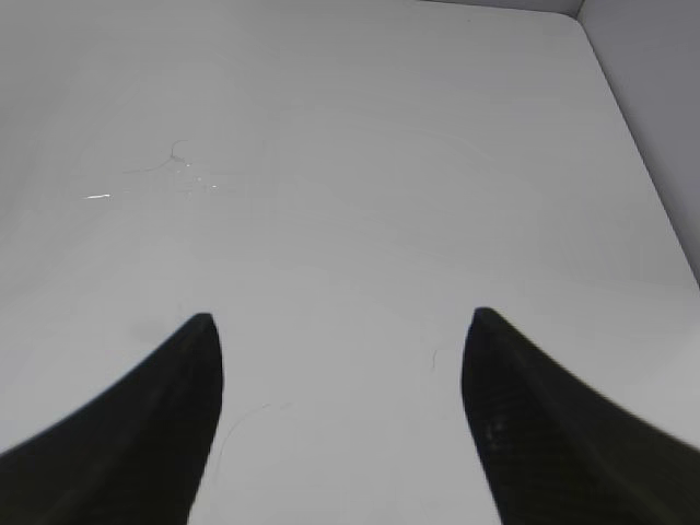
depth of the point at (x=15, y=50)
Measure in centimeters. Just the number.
49.8
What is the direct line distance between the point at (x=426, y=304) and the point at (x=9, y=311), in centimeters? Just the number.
26.9
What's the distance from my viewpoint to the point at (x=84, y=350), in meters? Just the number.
0.331
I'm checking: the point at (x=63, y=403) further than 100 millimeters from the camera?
yes
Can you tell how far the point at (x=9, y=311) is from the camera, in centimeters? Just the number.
34.3
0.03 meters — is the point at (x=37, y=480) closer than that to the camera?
no
